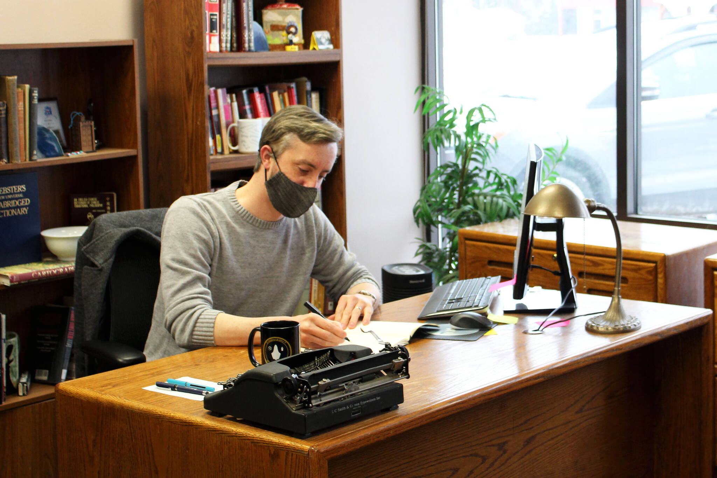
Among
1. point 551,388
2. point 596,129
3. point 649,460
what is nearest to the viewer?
point 551,388

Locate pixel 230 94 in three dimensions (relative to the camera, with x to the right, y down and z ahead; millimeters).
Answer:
(-528, -598, 3098)

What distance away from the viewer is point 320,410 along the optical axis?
1.17 meters

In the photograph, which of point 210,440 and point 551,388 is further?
point 551,388

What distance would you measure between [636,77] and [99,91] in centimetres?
231

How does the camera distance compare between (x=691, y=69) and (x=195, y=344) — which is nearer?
(x=195, y=344)

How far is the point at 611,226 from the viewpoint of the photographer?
10.2 feet

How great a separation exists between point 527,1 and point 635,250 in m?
1.76

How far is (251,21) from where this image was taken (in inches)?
116

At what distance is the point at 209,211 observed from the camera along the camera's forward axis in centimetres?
203

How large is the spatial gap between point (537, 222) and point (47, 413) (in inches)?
69.6

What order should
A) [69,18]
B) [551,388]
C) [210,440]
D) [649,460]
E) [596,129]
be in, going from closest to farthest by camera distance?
[210,440]
[551,388]
[649,460]
[69,18]
[596,129]

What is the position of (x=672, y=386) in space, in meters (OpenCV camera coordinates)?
(0.85, 0.40, 2.02)

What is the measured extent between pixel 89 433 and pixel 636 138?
2.78m

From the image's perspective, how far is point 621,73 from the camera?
338cm

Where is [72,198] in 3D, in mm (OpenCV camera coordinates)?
(-1074, -154, 2820)

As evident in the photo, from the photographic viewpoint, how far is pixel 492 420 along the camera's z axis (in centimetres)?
158

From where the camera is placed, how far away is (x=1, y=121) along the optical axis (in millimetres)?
2404

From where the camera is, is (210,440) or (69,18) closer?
(210,440)

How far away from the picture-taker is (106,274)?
2.03 meters

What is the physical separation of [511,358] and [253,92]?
190cm

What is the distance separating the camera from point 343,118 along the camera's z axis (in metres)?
3.25

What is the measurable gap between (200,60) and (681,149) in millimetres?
2093
